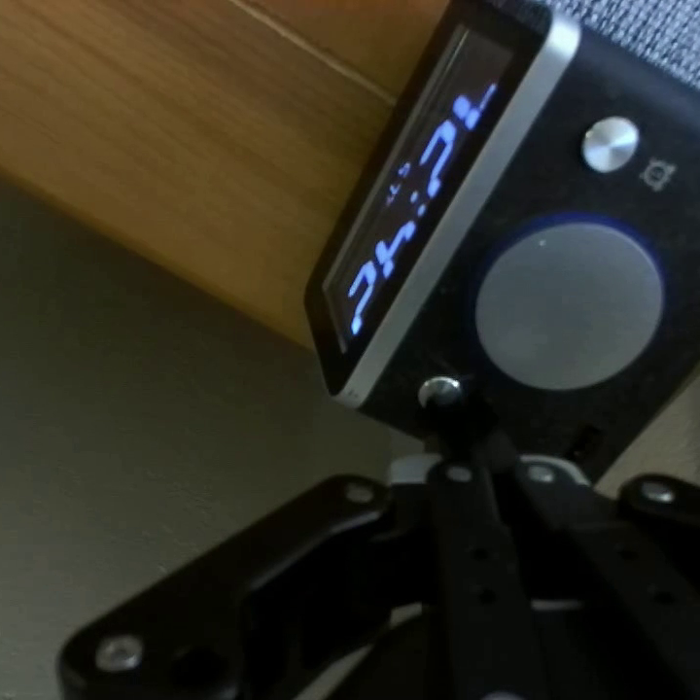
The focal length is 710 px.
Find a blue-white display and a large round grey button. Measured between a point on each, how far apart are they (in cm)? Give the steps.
Blue-white display: pixel (456, 100), depth ≈ 16.8 cm
Large round grey button: pixel (568, 302), depth ≈ 15.4 cm
Offset across the image ≈ 5.3 cm
Depth offset = 16.8 - 15.4 = 1.4 cm
Total distance = sqrt(offset across the image^2 + depth offset^2) = sqrt(5.3^2 + 1.4^2) = 5.5 cm
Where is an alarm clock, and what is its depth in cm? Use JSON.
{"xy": [577, 215], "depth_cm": 14.7}
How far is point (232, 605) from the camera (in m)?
0.09
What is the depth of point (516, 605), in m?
0.09
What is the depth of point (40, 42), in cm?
20.0
